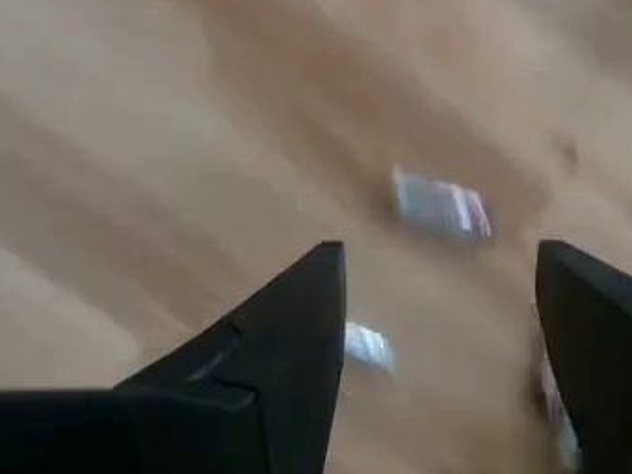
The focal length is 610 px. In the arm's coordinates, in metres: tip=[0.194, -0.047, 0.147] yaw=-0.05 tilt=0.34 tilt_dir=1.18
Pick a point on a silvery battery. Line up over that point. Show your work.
Silvery battery: pixel (441, 207)
Spot straight below the gripper: (373, 193)
Offset right in the image ≈ 0.030 m
Offset up in the image ≈ -0.006 m
Image right, in the arm's axes = (cos(yaw), sin(yaw)) = (cos(-0.05), sin(-0.05)) = (0.999, -0.050)
Image up, in the arm's axes = (-sin(yaw), cos(yaw)) = (0.050, 0.999)
Move = offset right * image right + offset up * image up = 0.030 * (0.999, -0.050) + (-0.006) * (0.050, 0.999) = (0.030, -0.007) m
Target = tip + move = (0.194, -0.047) + (0.030, -0.007) = (0.224, -0.054) m
Length of the move = sqrt(0.030^2 + (-0.007)^2) = 0.031 m
Lined up to begin with (within 0.02 m)? 0.031 >= 0.02, so no
